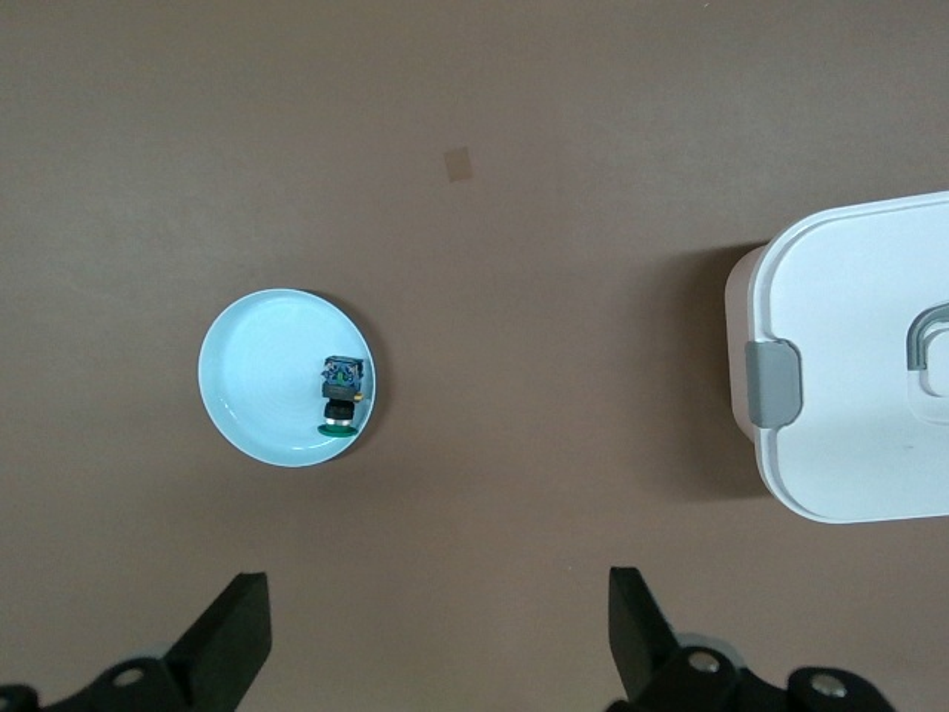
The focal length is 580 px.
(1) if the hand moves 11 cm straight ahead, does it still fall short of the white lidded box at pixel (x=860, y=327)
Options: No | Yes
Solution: Yes
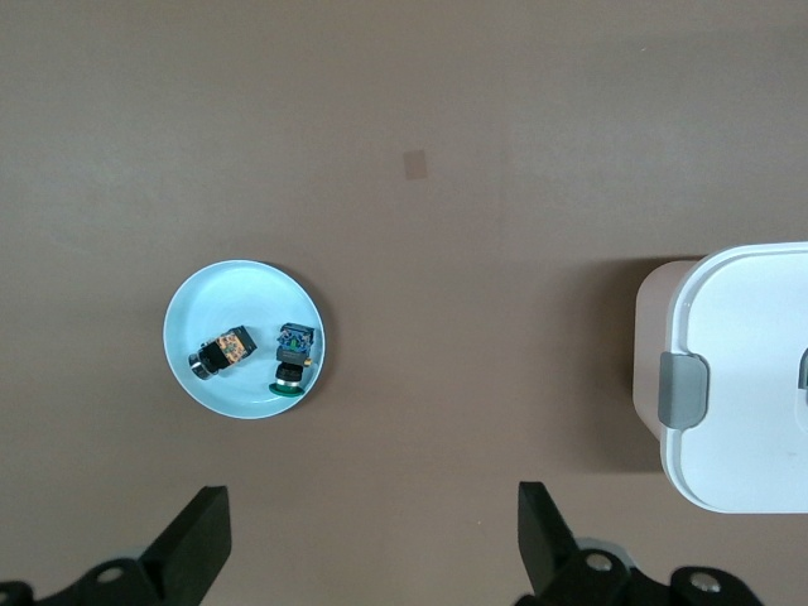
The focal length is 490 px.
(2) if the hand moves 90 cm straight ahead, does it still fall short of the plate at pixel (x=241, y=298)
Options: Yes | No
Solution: No
